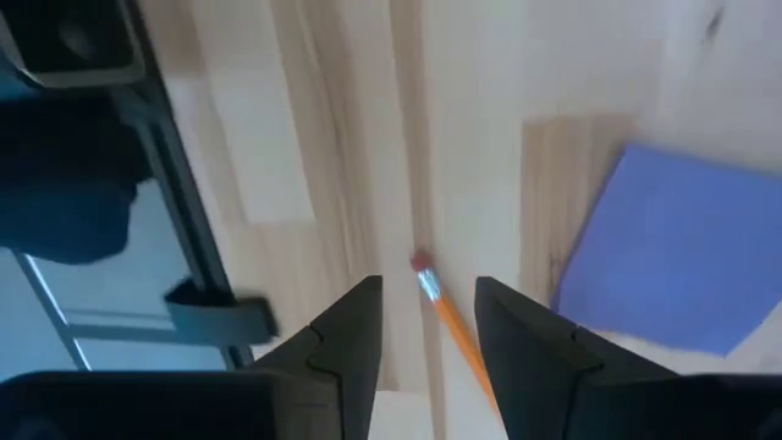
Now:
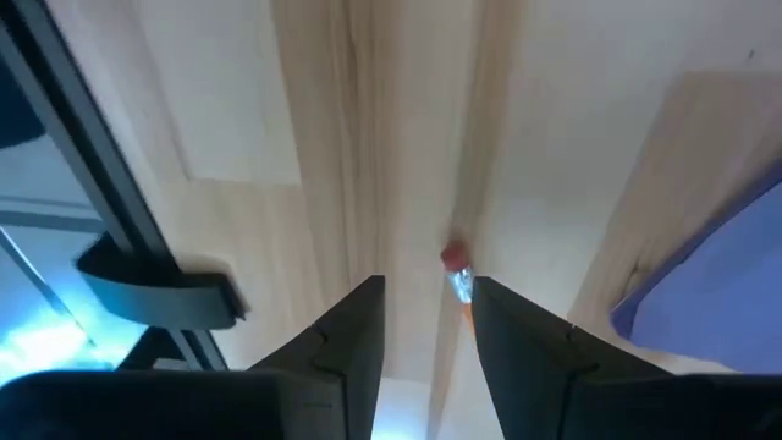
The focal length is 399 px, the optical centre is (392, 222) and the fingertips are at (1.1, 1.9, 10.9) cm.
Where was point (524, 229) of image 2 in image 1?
[464, 232]
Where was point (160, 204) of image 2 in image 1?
[226, 246]
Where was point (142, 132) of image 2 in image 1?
[217, 190]
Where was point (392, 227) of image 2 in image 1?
[375, 242]
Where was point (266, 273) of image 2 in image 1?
[294, 294]
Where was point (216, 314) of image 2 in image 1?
[256, 332]
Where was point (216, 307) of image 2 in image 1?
[257, 326]
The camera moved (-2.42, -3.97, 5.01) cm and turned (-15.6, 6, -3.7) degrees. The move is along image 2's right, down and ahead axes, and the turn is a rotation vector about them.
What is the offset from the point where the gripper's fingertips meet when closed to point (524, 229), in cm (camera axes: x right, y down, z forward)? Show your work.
In image 1: (464, 232)
Lens distortion: small
Corrected for the turn = (464, 232) rotated by (15.6, -6, 3.7) degrees = (426, 125)
Shift in y = 125 - 229 = -104 px
Pixels from centre = 125 - 222 = -97 px
Depth = (focal length * move down - pixels from centre * move ahead) / shift = (399 * (-3.97) - (-97) * 5.01) / (-104) = (-1584.03 - (-485.97)) / (-104) = -1098.06 / (-104) = 10.6 cm
Right of the camera = (x - centre x) * depth / focal length = (524 - 392) * 10.6 / 399 = 3.5 cm
Down from the camera = (y - centre y) * depth / focal length = (229 - 222) * 10.6 / 399 = 0.2 cm
From the fingertips = (right, down, depth) - fingertips = (3.5, 0.2, 10.6) - (1.1, 1.9, 10.9) = (2.4, -1.7, -0.3) cm
Between the fingers? maybe
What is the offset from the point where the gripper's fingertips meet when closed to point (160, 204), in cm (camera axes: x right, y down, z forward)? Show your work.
In image 1: (226, 246)
Lens distortion: small
Corrected for the turn = (226, 246) rotated by (15.6, -6, 3.7) degrees = (172, 121)
Shift in y = 121 - 204 = -83 px
Pixels from centre = 121 - 222 = -101 px
Depth = (focal length * move down - pixels from centre * move ahead) / shift = (399 * (-3.97) - (-101) * 5.01) / (-83) = (-1584.03 - (-506.01)) / (-83) = -1078.02 / (-83) = 13.0 cm
Right of the camera = (x - centre x) * depth / focal length = (160 - 392) * 13.0 / 399 = -7.6 cm
Down from the camera = (y - centre y) * depth / focal length = (204 - 222) * 13.0 / 399 = -0.6 cm
From the fingertips = (right, down, depth) - fingertips = (-7.6, -0.6, 13.0) - (1.1, 1.9, 10.9) = (-8.7, -2.5, 2.1) cm
Between the fingers? no
